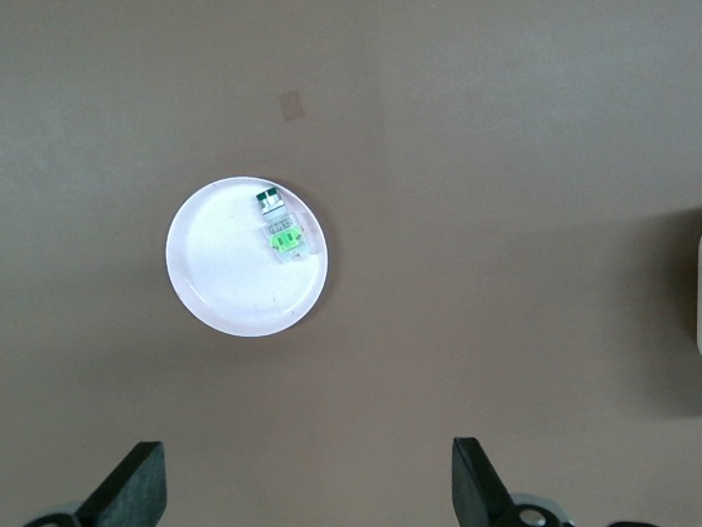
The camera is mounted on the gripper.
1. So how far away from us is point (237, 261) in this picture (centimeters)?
Roughly 56.9 cm from the viewpoint.
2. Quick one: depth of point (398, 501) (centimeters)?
62.7 cm or so.
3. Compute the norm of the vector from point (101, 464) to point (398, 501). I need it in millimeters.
390 mm or so.
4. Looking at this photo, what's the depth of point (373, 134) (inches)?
The camera is 21.3 in from point (373, 134).
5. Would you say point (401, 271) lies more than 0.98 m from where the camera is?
no
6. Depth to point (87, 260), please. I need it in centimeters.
The camera is 57.6 cm from point (87, 260).
